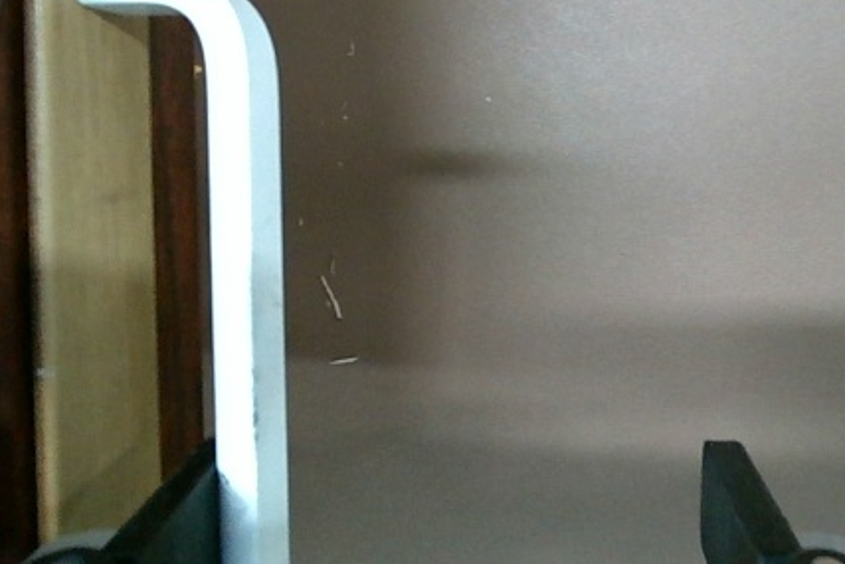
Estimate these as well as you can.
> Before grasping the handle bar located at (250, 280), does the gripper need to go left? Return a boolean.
true
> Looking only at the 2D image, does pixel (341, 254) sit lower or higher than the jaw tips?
higher
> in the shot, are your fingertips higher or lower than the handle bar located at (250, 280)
lower
